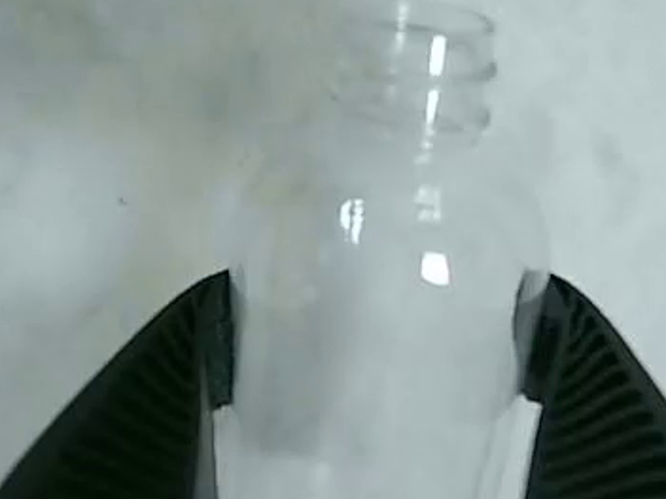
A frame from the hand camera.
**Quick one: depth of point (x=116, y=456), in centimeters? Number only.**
9.8

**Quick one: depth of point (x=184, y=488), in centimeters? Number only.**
9.5

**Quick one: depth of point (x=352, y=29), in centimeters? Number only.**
14.9

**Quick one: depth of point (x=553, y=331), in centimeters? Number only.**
12.5

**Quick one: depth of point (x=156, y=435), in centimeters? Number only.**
10.2

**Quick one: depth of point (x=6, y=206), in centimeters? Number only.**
16.5

